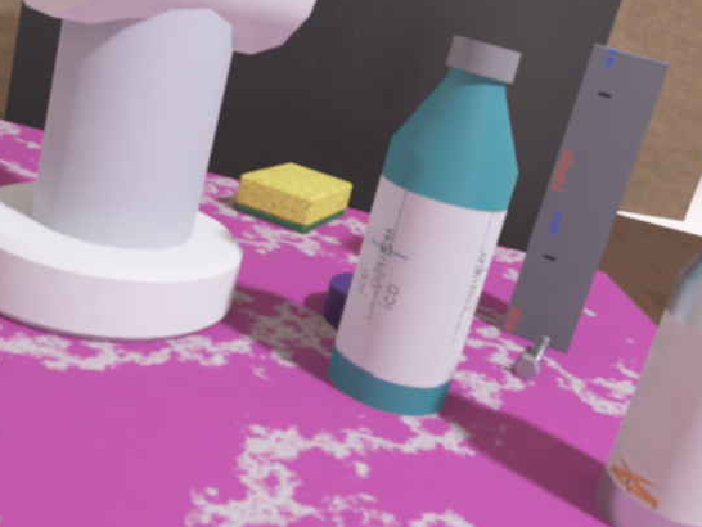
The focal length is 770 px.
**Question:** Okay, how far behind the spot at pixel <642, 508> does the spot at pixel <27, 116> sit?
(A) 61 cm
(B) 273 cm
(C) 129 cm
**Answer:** A

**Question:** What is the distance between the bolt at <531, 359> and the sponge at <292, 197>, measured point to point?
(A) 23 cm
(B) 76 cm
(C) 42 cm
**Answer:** A

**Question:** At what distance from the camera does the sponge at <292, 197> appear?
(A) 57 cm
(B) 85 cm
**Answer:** A

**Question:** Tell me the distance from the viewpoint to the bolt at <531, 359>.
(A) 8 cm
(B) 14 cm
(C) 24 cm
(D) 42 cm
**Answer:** D

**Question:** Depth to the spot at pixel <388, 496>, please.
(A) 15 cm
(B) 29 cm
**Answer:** B

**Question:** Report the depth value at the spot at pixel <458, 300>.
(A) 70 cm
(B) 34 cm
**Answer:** B

